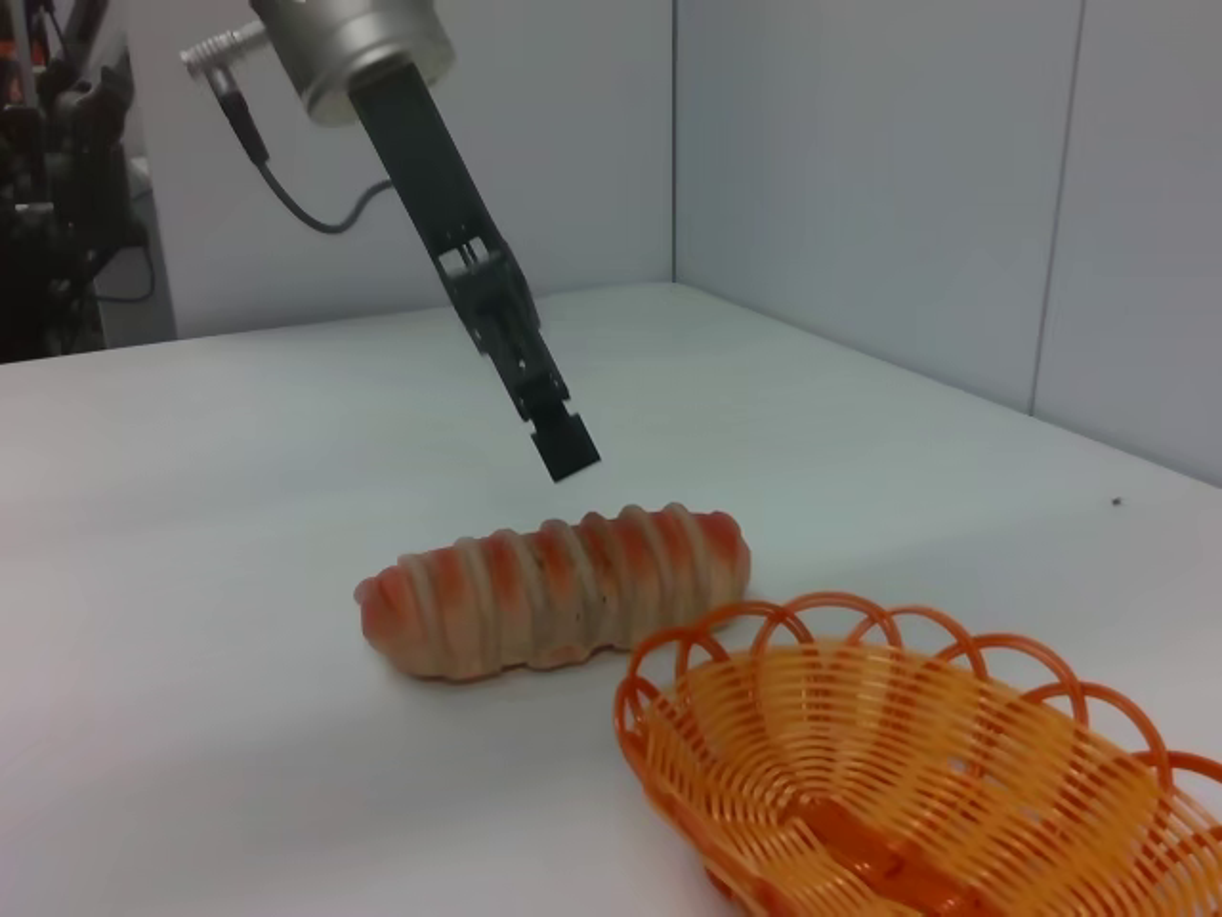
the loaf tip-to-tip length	14.5cm
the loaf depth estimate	40.6cm
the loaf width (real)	5.3cm
